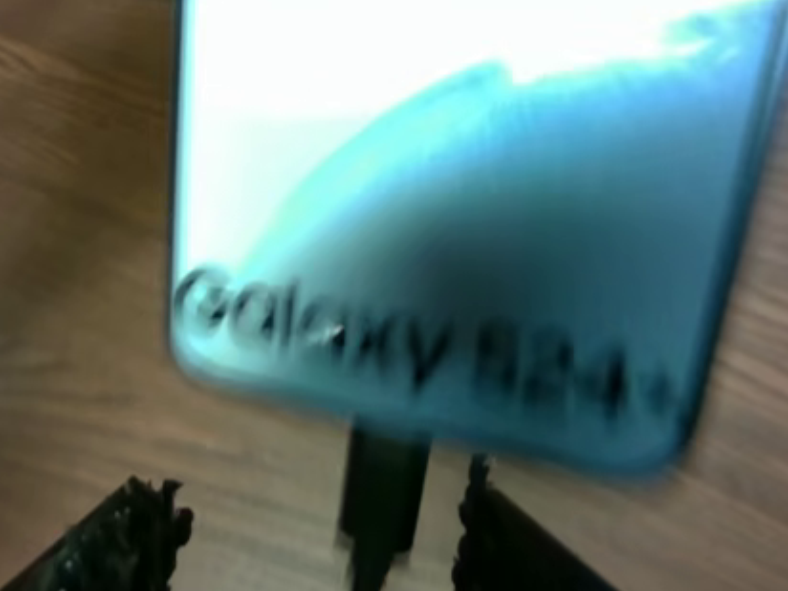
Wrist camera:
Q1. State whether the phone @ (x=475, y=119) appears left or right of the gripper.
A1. right

